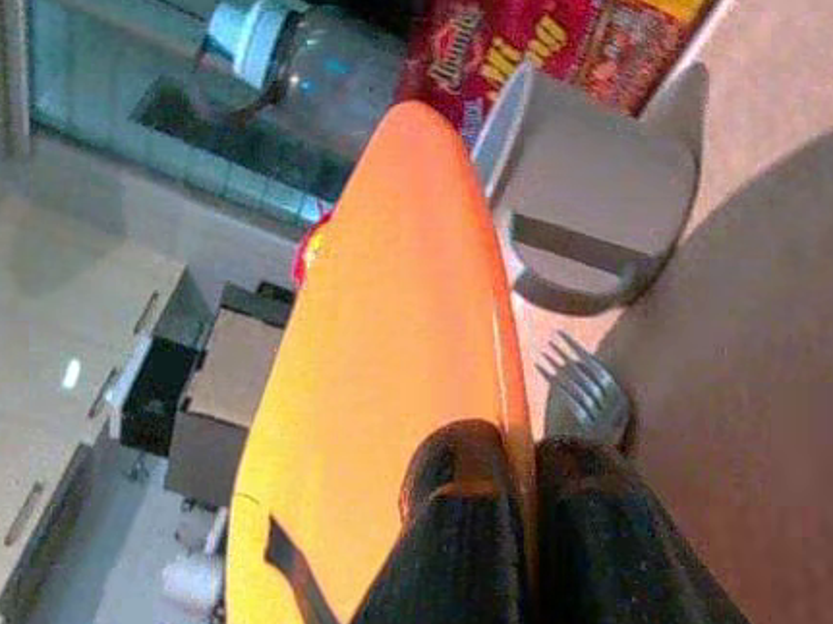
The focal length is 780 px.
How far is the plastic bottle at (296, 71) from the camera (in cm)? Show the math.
Real size ≈ 8.2 cm
Edge pixels: (274, 117), (327, 7)
Apparent size = sqrt((327 - 274)^2 + (117 - 7)^2) = 122 px
Depth = focal length * real size / apparent size = 780 * 8.2 / 122 = 52.4 cm
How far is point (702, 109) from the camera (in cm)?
31.7
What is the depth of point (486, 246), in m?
0.109
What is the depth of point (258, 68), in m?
0.533
